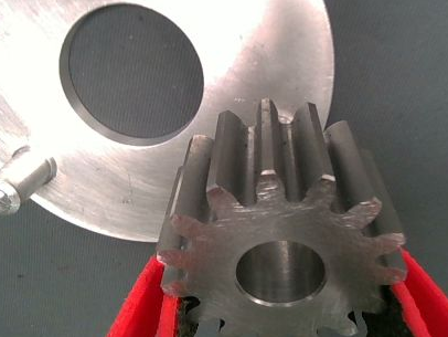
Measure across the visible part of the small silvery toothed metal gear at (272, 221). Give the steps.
Actual size ≈ 4.0 cm
Opposite edges: (172, 195), (399, 255)
Size in pixels = sqrt((399 - 172)^2 + (255 - 195)^2) = 235 px
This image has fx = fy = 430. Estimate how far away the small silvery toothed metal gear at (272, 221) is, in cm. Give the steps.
Distance = focal length * actual size / size in pixels = 430 * 4.0 / 235 = 7.3 cm
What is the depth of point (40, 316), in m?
0.205
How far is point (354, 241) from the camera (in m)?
0.067
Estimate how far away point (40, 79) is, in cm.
14.4
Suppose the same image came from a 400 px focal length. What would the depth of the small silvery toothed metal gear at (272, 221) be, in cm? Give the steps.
Distance = focal length * actual size / size in pixels = 400 * 4.0 / 235 = 6.8 cm
